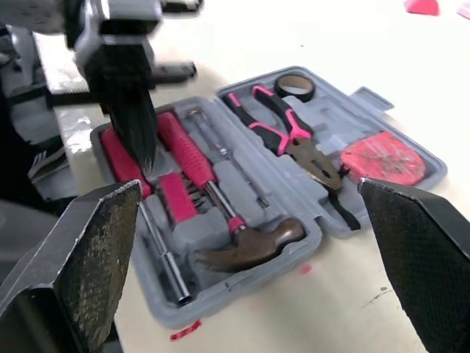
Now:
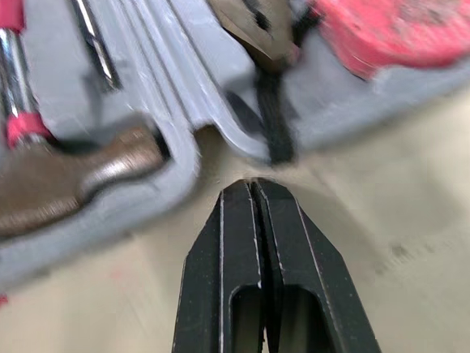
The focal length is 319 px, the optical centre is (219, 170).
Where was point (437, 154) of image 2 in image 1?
hidden
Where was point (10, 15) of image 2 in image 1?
[210, 175]
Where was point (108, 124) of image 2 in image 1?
[270, 220]
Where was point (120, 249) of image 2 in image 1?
[284, 277]
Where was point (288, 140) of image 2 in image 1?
[356, 219]
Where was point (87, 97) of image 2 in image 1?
[261, 208]
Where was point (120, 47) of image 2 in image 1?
[268, 186]
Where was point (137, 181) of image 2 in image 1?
[297, 240]
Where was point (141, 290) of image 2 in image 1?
[299, 294]
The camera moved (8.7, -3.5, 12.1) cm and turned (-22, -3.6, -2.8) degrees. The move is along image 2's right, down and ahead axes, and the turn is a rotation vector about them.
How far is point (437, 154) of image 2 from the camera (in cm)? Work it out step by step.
Same point in image 1: hidden, so can't triangulate
Depth by eye ~ 10.5 cm
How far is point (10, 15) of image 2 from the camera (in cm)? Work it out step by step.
Same point in image 1: (210, 175)
Lens distortion: small
Corrected for the turn = (210, 175) rotated by (22, 3.6, 2.8) degrees = (233, 47)
Disparity in x = 233 - 10 = 223 px
Pixels from centre = 233 - 219 = 14 px
Depth = (focal length * move right - pixels from centre * move ahead) / disparity = (319 * 8.7 - 14 * 12.1) / 223 = (2775.3 - 169.4) / 223 = 2605.9 / 223 = 11.7 cm
